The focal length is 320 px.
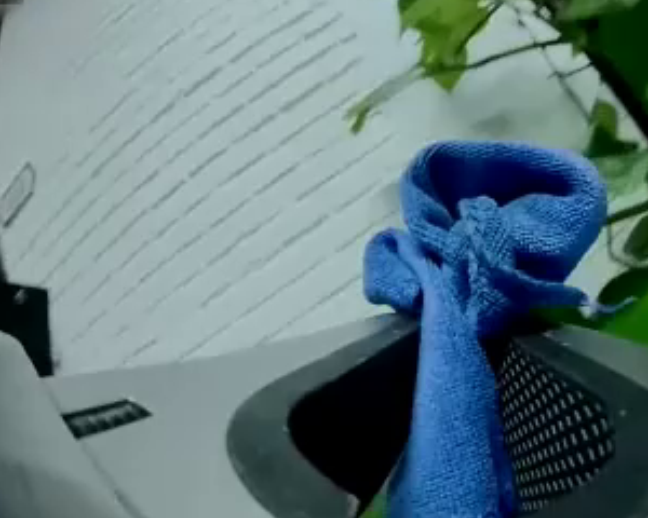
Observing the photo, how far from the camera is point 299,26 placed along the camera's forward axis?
716mm

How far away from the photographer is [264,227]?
2.538 feet

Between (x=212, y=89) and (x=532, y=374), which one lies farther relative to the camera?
(x=212, y=89)

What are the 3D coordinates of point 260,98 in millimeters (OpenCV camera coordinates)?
(-174, -368, 759)

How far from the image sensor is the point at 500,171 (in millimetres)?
88

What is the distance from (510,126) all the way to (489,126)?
0.163 ft

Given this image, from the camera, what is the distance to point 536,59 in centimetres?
52.8

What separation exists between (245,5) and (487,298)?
3.295 feet

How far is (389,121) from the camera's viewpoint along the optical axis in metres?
0.661

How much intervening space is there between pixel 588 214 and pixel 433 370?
63 mm

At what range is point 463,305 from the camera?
3.52 inches

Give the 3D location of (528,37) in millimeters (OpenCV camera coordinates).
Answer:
(439, -496, 522)

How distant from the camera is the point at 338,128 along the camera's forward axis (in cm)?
70.1

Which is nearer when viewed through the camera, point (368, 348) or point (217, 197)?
point (368, 348)

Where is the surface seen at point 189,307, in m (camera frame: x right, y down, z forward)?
(-0.321, 0.122, 0.852)

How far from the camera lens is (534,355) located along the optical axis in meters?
0.072

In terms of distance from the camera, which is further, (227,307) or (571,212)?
(227,307)

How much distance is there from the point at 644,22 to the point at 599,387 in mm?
280

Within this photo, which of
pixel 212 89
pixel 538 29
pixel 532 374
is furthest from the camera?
pixel 212 89

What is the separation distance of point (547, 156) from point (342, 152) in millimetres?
658

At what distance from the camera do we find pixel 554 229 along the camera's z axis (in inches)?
3.00

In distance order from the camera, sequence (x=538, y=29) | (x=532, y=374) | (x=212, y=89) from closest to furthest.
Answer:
1. (x=532, y=374)
2. (x=538, y=29)
3. (x=212, y=89)

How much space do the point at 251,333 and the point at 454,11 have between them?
2.567ft
